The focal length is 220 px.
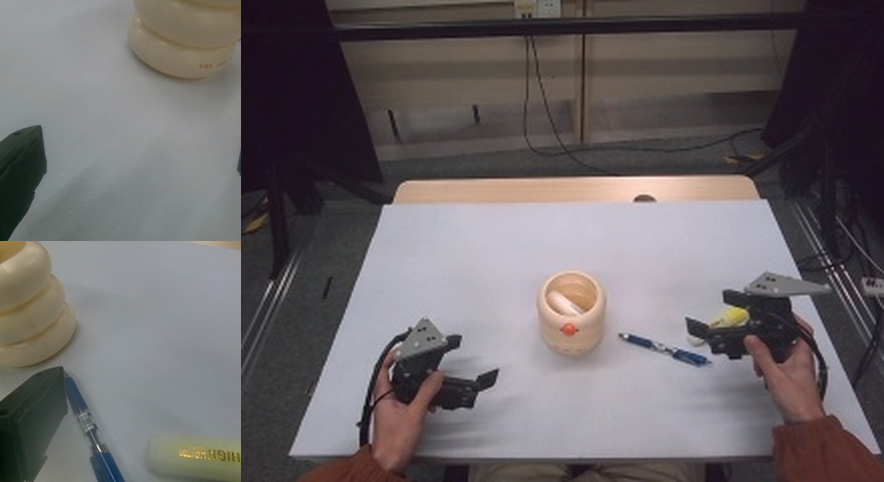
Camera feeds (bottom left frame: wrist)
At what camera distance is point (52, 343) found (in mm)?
225

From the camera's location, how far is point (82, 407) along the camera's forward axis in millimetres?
179

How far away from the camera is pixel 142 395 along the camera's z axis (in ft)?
0.610

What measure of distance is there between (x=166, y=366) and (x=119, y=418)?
0.208ft

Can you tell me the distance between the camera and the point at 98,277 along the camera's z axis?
339 millimetres

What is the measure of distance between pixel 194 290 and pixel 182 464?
21.3 centimetres

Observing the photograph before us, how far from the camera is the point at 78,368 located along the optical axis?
22.3cm

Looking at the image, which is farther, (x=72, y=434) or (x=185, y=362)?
(x=185, y=362)

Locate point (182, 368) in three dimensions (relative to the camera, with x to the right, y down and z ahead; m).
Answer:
(0.057, 0.006, 0.196)

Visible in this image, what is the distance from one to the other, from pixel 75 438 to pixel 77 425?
11mm

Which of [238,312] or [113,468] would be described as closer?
[113,468]

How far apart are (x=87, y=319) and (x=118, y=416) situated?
0.140 meters

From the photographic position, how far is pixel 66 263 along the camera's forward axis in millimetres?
395

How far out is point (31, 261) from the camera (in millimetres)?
186

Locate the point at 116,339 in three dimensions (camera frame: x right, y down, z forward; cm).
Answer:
(-0.3, -2.5, 23.9)

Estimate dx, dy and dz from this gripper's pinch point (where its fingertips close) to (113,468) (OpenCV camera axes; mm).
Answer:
(-24, 63, 32)

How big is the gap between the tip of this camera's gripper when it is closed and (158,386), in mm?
80

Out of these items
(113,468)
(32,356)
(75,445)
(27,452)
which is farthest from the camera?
(32,356)

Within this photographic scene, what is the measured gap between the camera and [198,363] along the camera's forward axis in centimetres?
19.5

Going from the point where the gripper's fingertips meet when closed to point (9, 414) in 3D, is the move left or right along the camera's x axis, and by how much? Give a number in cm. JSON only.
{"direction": "left", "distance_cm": 5.1}

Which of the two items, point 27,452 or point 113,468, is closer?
point 27,452

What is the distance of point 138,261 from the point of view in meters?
0.348

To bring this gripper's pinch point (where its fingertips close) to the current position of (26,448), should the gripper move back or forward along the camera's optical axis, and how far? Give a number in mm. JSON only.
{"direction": "back", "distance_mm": 43}

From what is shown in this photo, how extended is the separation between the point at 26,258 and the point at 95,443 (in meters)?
0.156

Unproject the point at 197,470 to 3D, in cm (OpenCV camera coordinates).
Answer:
(4.7, 6.7, 13.0)

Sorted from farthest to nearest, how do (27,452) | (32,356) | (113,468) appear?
1. (32,356)
2. (113,468)
3. (27,452)

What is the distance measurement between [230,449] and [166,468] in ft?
0.138
